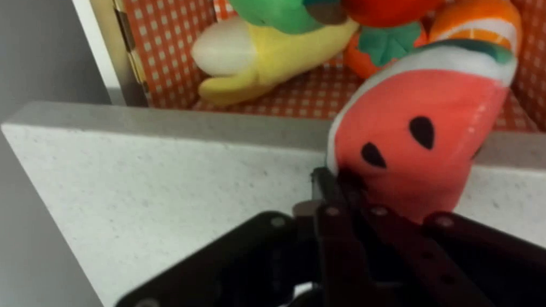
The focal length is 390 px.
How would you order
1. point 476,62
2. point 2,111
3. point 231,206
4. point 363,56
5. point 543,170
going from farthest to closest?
point 2,111
point 363,56
point 231,206
point 543,170
point 476,62

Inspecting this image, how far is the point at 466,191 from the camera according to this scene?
183 mm

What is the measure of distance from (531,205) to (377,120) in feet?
0.30

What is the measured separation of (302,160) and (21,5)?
29.8 centimetres

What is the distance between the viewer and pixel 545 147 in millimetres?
181

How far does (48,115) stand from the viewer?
0.24m

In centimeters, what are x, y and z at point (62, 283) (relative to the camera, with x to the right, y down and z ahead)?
(-22.0, 13.6, 40.9)

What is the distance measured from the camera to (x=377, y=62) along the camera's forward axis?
10.45 inches

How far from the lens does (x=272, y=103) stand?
0.30m

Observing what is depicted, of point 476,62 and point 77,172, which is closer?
point 476,62

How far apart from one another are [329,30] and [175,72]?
0.12m

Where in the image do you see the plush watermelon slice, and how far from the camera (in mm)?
[412,121], 136 mm

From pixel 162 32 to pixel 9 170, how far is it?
0.19 meters

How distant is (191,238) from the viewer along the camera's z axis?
0.26 metres

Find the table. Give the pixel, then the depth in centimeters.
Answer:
(142, 180), 23.7 centimeters

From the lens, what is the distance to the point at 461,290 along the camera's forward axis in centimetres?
8.7

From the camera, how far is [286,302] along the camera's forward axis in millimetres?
122

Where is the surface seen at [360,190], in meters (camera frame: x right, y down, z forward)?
(0.032, 0.014, 0.147)

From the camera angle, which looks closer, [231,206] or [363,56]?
[231,206]

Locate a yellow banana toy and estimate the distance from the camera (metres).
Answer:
(283,54), 0.267 metres
